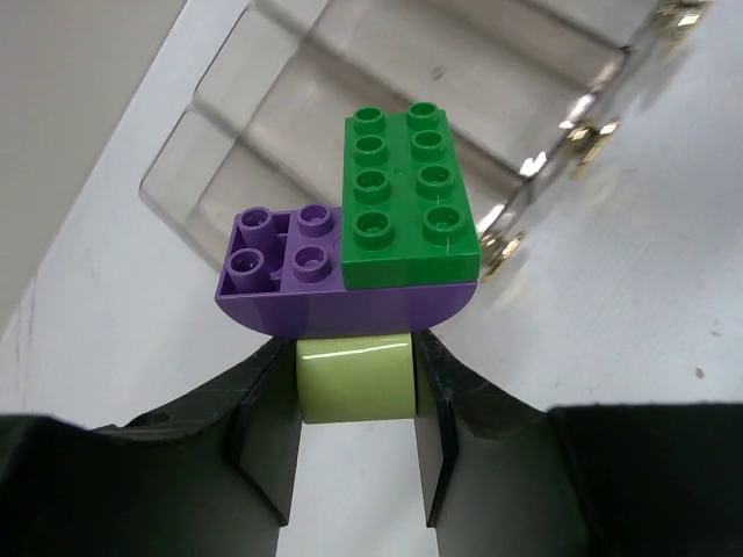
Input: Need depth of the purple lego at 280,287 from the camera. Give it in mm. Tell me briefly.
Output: The depth of the purple lego at 280,287 is 111 mm.
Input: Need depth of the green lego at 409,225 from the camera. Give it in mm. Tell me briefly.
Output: The depth of the green lego at 409,225 is 106 mm.
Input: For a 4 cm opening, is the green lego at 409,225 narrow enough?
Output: Yes.
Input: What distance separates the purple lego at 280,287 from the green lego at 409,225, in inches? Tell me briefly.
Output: The purple lego at 280,287 and the green lego at 409,225 are 1.4 in apart.
